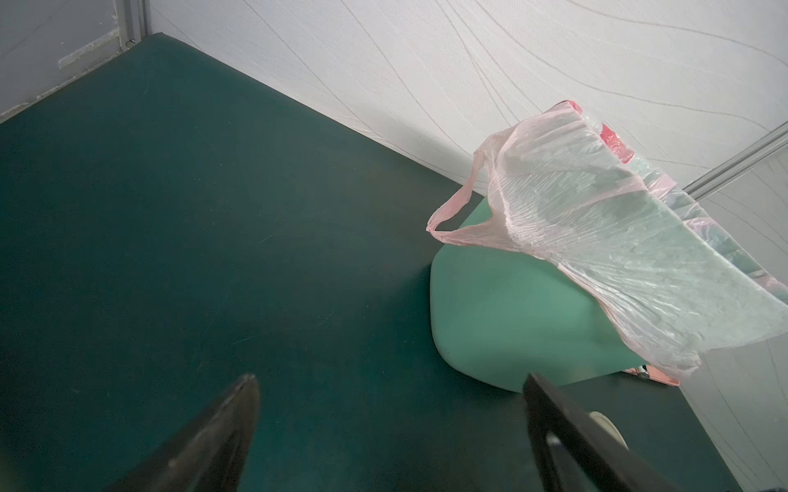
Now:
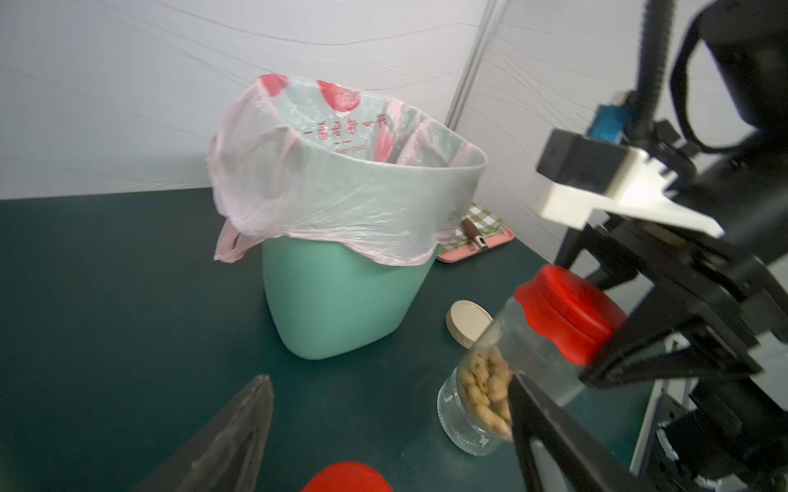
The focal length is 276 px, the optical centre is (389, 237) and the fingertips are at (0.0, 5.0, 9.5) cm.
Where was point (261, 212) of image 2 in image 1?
[538, 230]
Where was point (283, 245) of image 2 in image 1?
[519, 262]
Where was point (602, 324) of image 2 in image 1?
out of view
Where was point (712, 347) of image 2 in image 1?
out of view
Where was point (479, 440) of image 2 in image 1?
out of view
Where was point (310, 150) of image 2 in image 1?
[656, 209]
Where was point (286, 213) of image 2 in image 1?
[570, 246]
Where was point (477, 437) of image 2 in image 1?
out of view
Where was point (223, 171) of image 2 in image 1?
[502, 170]
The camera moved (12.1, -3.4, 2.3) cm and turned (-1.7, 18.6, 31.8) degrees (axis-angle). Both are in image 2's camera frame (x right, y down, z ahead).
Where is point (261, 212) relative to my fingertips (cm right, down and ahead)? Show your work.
In image 1: (538, 230)
Lens distortion: small
Corrected for the turn = (538, 230) rotated by (1.7, -18.6, -31.8) degrees = (416, 176)
Parallax in x = 416 - 261 = 155 px
Pixels from centre = 416 - 389 = 27 px
Depth = (focal length × move right - pixels from centre × move ahead) / parallax = (276 × 12.1 - 27 × 2.3) / 155 = (3339.6 - 62.1) / 155 = 3277.5 / 155 = 21.1 cm
Right of the camera = (x - centre x) × depth / focal length = (261 - 389) × 21.1 / 276 = -9.8 cm
Down from the camera = (y - centre y) × depth / focal length = (212 - 237) × 21.1 / 276 = -1.9 cm
Offset = (right, down, depth) - fingertips = (-9.8, -1.9, 21.1) - (0.0, 5.0, 9.5) = (-9.8, -6.9, 11.6) cm
Would closing now pinch that exact spot? no
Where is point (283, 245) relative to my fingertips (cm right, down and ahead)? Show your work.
In image 1: (519, 262)
Lens distortion: small
Corrected for the turn = (519, 262) rotated by (1.7, -18.6, -31.8) degrees = (417, 209)
Parallax in x = 417 - 283 = 134 px
Pixels from centre = 417 - 389 = 28 px
Depth = (focal length × move right - pixels from centre × move ahead) / parallax = (276 × 12.1 - 28 × 2.3) / 134 = (3339.6 - 64.4) / 134 = 3275.2 / 134 = 24.4 cm
Right of the camera = (x - centre x) × depth / focal length = (283 - 389) × 24.4 / 276 = -9.4 cm
Down from the camera = (y - centre y) × depth / focal length = (245 - 237) × 24.4 / 276 = 0.7 cm
Offset = (right, down, depth) - fingertips = (-9.4, 0.7, 24.4) - (0.0, 5.0, 9.5) = (-9.4, -4.3, 14.9) cm
Would closing now pinch that exact spot? no
